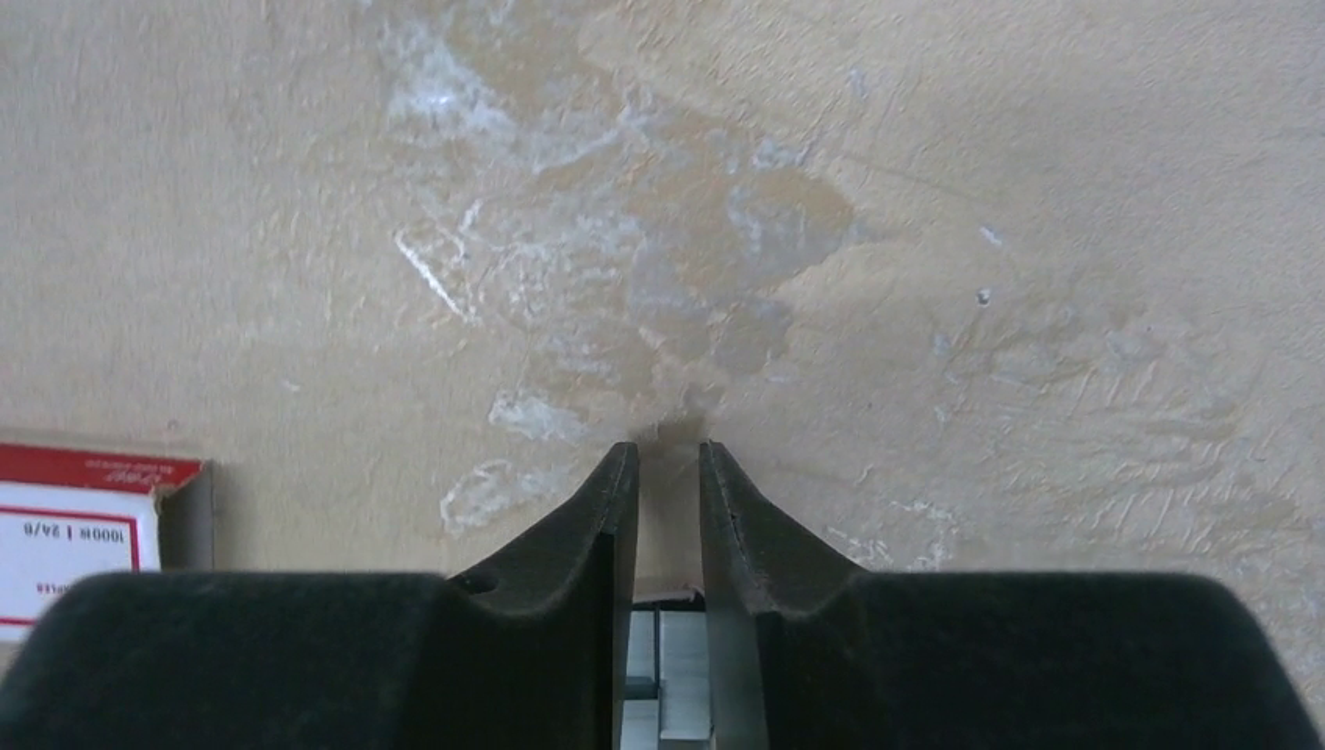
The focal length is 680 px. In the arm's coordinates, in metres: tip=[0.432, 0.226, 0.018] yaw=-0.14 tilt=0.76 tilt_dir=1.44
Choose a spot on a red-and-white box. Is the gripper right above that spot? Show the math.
Red-and-white box: pixel (103, 511)
Going straight down, the gripper lands at: (668, 449)
Gap right in the picture ≈ -0.118 m
Gap up in the picture ≈ -0.010 m
Picture right, in the arm's axes = (cos(yaw), sin(yaw)) = (cos(-0.14), sin(-0.14)) = (0.990, -0.140)
Picture up, in the arm's axes = (-sin(yaw), cos(yaw)) = (0.140, 0.990)
Move = gap right * picture right + gap up * picture up = -0.118 * (0.990, -0.140) + (-0.010) * (0.140, 0.990) = (-0.118, 0.007) m
Target = tip + move = (0.432, 0.226) + (-0.118, 0.007) = (0.314, 0.233) m
Length of the move = sqrt((-0.118)^2 + 0.007^2) = 0.118 m
Lined up (within 0.02 m)? 0.118 >= 0.02, so no
